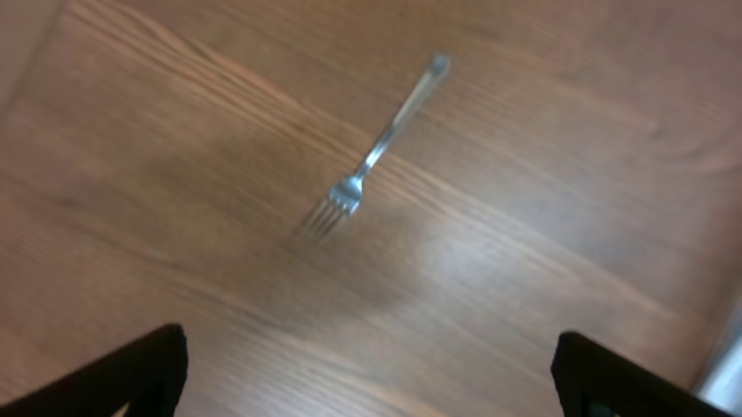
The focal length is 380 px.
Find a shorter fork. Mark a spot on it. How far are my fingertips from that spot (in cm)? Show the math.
Where the fingertips would meet: at (368, 342), depth ≈ 9.5 cm
Shorter fork: at (336, 207), depth ≈ 29.9 cm
Ahead = object depth - fingertip depth = 29.9 - 9.5 = 20.4 cm
Right of the fingertips ≈ -2.7 cm
Down from the fingertips ≈ -3.5 cm
Straight-line distance = √(ahead² + right² + down²) = √(20.4² + (-2.7)² + (-3.5)²) = 20.9 cm
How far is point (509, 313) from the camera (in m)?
0.295
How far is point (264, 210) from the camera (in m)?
0.300
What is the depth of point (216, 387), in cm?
29.9
